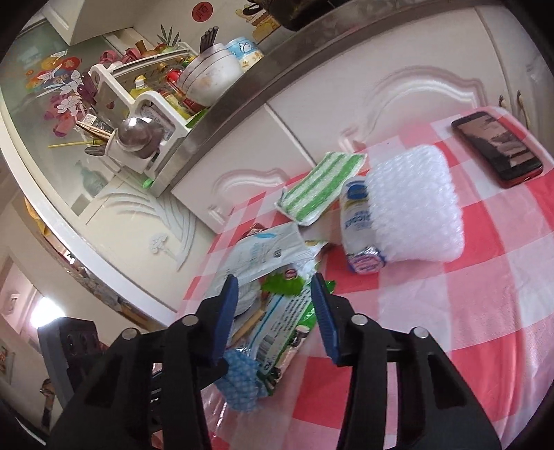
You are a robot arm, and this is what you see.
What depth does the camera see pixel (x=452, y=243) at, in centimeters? 9.2 cm.
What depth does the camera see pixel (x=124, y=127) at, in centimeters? 33.9 cm.
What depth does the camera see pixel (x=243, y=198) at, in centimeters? 49.9 cm.
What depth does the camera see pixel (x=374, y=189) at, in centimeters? 13.3 cm.
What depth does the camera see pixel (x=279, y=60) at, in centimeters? 22.7 cm.
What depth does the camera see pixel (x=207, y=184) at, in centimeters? 50.1 cm.
